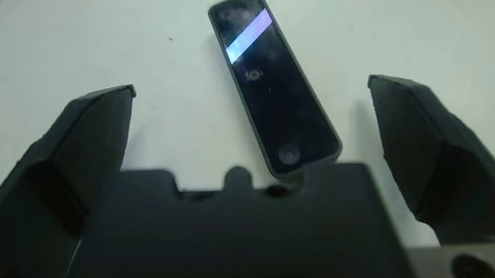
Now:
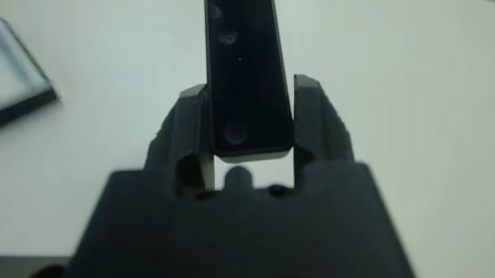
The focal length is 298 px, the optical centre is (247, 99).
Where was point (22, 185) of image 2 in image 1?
[32, 27]
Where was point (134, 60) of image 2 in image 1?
out of view
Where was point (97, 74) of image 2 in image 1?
out of view
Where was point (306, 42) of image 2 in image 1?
out of view
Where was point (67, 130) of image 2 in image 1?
out of view
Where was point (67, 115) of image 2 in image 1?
out of view
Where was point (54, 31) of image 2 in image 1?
out of view
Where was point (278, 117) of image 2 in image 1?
on the gripper
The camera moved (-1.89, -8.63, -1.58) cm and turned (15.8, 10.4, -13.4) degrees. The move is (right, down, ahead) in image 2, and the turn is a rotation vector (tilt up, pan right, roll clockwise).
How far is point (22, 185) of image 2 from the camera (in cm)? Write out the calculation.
Match in image 1: (32, 27)
Lens distortion: small
Without the rotation = (32, 27) rotated by (-15.8, -10.4, 13.4) degrees = (-31, 46)
Shift in y = 46 - 185 = -139 px
Pixels from centre = 46 - 99 = -53 px
Depth = (focal length * move down - pixels from centre * move ahead) / shift = (298 * (-8.63) - (-53) * (-1.58)) / (-139) = (-2571.74 - 83.74) / (-139) = -2655.48 / (-139) = 19.1 cm
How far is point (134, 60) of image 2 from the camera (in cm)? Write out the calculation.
Match in image 1: out of view, so can't triangulate
Estimated depth ≈ 27.0 cm
